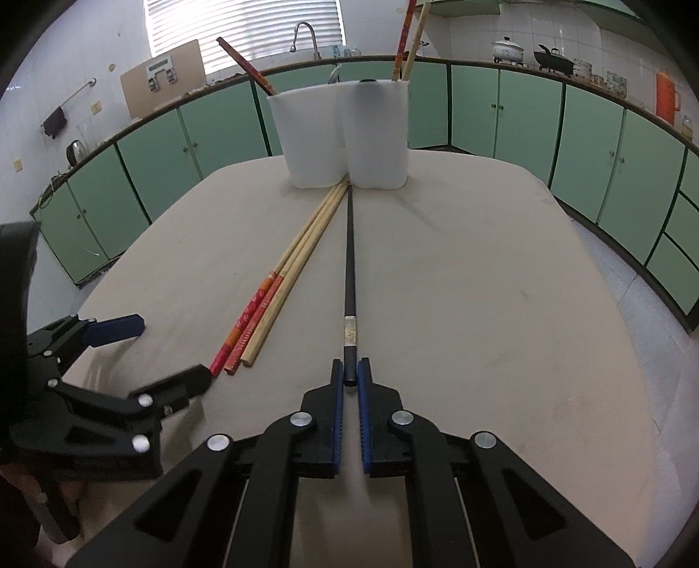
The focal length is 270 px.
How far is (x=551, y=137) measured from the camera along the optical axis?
3.115 ft

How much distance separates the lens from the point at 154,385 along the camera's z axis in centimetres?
9.7

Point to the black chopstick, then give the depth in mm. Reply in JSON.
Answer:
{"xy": [350, 262], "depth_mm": 186}

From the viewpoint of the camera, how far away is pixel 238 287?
0.191 metres

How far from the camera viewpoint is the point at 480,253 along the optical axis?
0.186m

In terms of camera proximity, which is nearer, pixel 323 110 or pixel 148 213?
pixel 323 110

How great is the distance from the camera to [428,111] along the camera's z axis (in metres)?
1.533

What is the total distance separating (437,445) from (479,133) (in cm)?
202.2

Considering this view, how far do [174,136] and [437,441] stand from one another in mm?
1680

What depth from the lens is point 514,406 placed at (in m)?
0.106

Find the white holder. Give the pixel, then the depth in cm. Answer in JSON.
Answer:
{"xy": [350, 136], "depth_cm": 24.0}

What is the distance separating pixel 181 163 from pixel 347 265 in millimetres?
1566

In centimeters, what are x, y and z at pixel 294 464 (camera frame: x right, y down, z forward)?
(-1.5, 4.6, 6.3)

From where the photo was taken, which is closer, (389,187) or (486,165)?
(389,187)

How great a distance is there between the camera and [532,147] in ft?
3.664

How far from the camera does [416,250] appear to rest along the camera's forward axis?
195 mm

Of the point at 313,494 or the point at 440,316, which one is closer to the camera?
the point at 313,494

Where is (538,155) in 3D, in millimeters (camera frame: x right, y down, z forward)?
(1096, -823, 1099)

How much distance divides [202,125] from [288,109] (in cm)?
136.7
